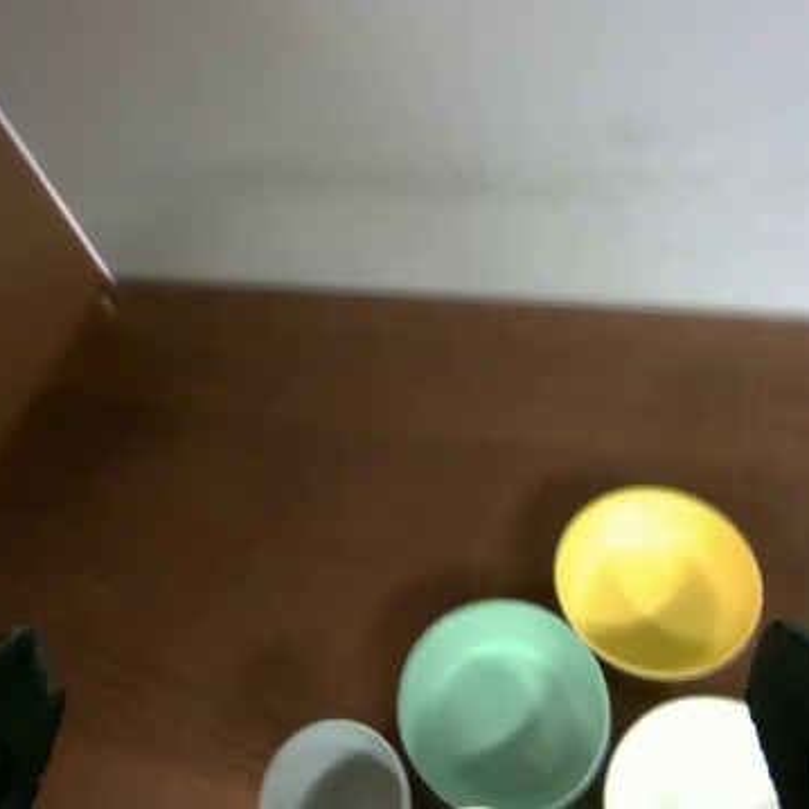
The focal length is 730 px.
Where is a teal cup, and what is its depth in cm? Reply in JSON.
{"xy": [501, 686], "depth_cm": 46.4}
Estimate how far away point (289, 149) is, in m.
0.579
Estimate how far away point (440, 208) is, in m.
0.592
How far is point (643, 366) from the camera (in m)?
0.590
